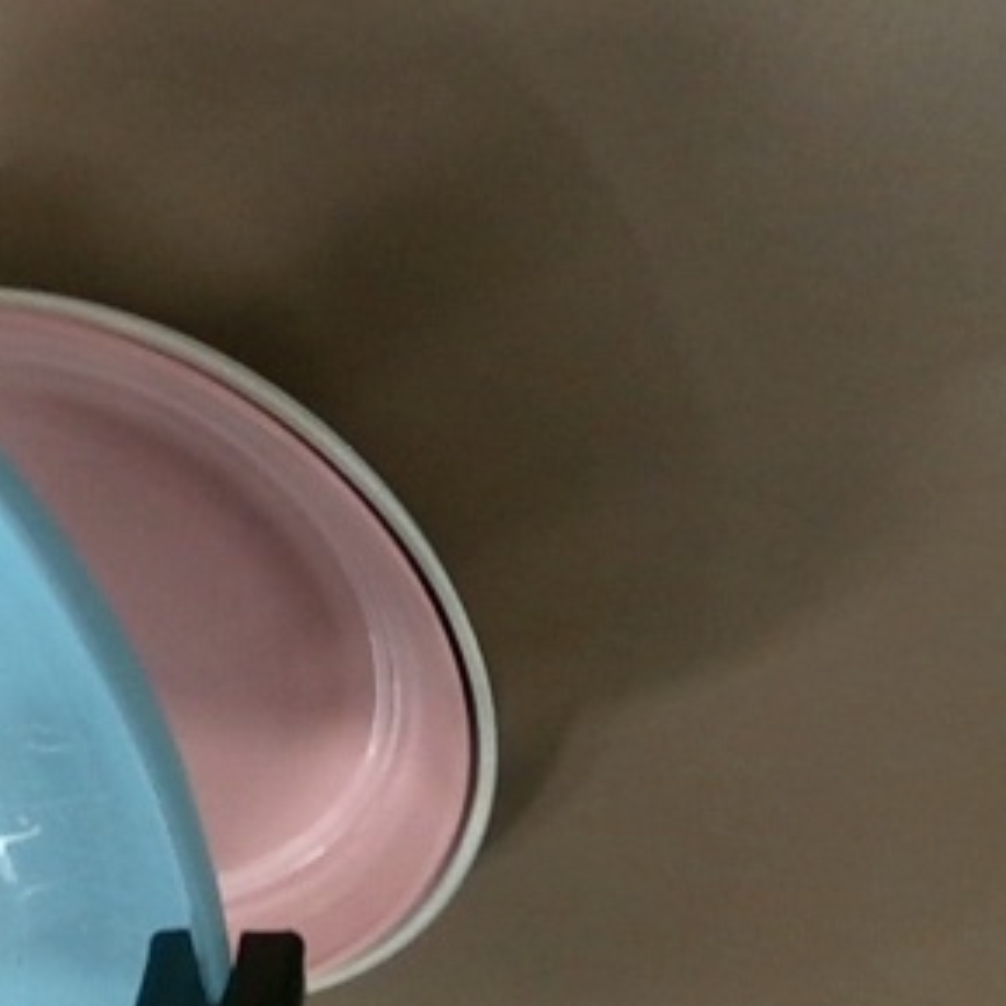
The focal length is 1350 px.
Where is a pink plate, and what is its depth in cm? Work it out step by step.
Location: (290, 614)
Edges: (65, 301), (436, 911)
Span in the image = sqrt((436 - 65)**2 + (911 - 301)**2) = 714 px
Actual span ~ 14.9 cm
Depth = focal length * actual span / span in the image = 1350 * 14.9 / 714 = 28.2 cm
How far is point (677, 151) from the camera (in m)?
0.231
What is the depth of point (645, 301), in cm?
24.5
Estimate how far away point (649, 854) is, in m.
0.311
